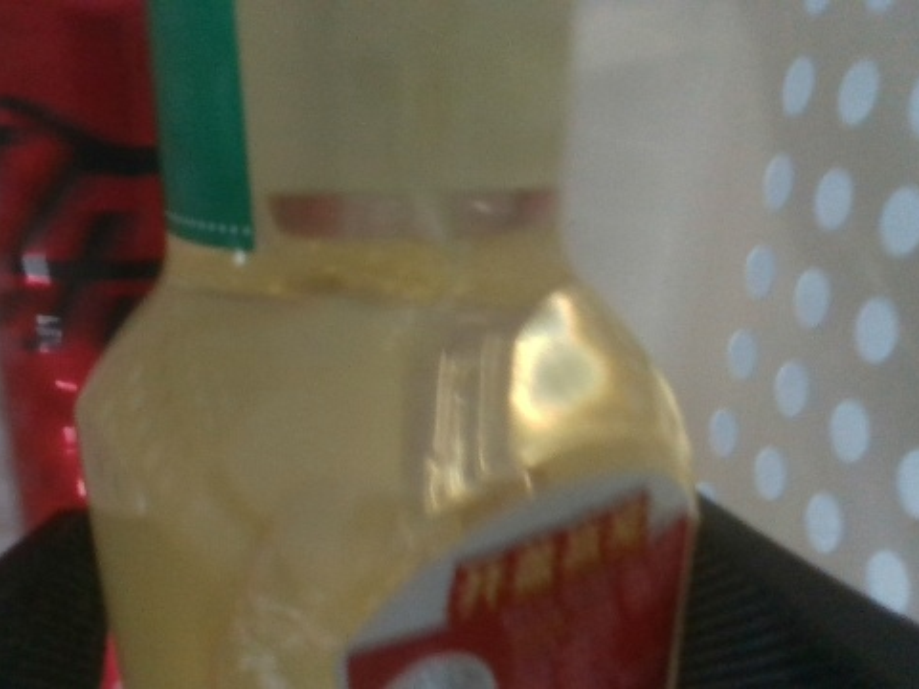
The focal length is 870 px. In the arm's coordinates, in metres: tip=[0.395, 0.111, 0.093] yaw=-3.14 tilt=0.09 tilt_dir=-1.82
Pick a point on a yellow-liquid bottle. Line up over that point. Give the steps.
Yellow-liquid bottle: pixel (387, 385)
Where the gripper would land: (376, 570)
Gap right in the image ≈ 0.004 m
Gap up in the image ≈ 0.012 m
Image right, in the arm's axes = (cos(yaw), sin(yaw)) = (cos(-3.14), sin(-3.14)) = (-1.000, -0.002)
Image up, in the arm's axes = (-sin(yaw), cos(yaw)) = (0.002, -1.000)
Move = gap right × image right + gap up × image up = 0.004 × (-1.000, -0.002) + 0.012 × (0.002, -1.000) = (-0.004, -0.012) m
New position = tip + move = (0.395, 0.111) + (-0.004, -0.012) = (0.391, 0.099) m
Distance to move = √((-0.004)² + (-0.012)²) = 0.013 m
Lined up already (within 0.02 m)? 0.013 < 0.02, so yes
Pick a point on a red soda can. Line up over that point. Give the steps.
Red soda can: pixel (52, 230)
Where the gripper would land: (376, 570)
Gap right in the image ≈ -0.068 m
Gap up in the image ≈ 0.035 m
Image right, in the arm's axes = (cos(yaw), sin(yaw)) = (cos(-3.14), sin(-3.14)) = (-1.000, -0.002)
Image up, in the arm's axes = (-sin(yaw), cos(yaw)) = (0.002, -1.000)
Move = gap right × image right + gap up × image up = -0.068 × (-1.000, -0.002) + 0.035 × (0.002, -1.000) = (0.068, -0.035) m
New position = tip + move = (0.395, 0.111) + (0.068, -0.035) = (0.463, 0.076) m
Distance to move = √(0.068² + (-0.035)²) = 0.076 m
Lined up already (within 0.02 m)? 0.076 ≥ 0.02, so no
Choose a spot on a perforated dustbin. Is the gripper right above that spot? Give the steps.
Perforated dustbin: pixel (866, 251)
Where the gripper would land: (376, 570)
Gap right in the image ≈ 0.110 m
Gap up in the image ≈ 0.026 m
Image right, in the arm's axes = (cos(yaw), sin(yaw)) = (cos(-3.14), sin(-3.14)) = (-1.000, -0.002)
Image up, in the arm's axes = (-sin(yaw), cos(yaw)) = (0.002, -1.000)
Move = gap right × image right + gap up × image up = 0.110 × (-1.000, -0.002) + 0.026 × (0.002, -1.000) = (-0.110, -0.026) m
New position = tip + move = (0.395, 0.111) + (-0.110, -0.026) = (0.285, 0.085) m
Distance to move = √((-0.110)² + (-0.026)²) = 0.113 m
Lined up (within 0.02 m)? 0.113 ≥ 0.02, so no
